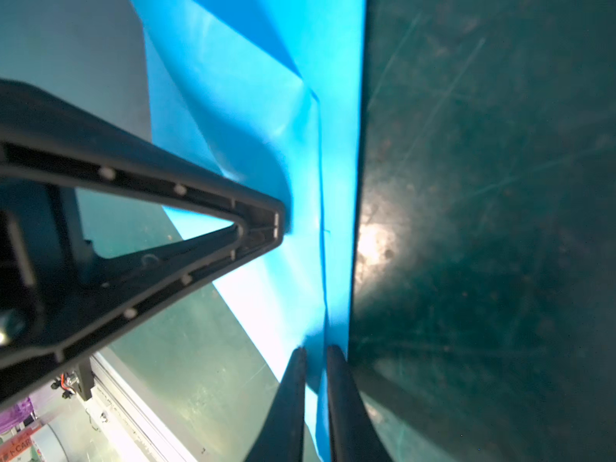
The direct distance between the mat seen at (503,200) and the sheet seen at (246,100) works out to 7.6 centimeters.
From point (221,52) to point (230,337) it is 11.4 centimeters.
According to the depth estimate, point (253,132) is 8.6 centimeters from the camera.
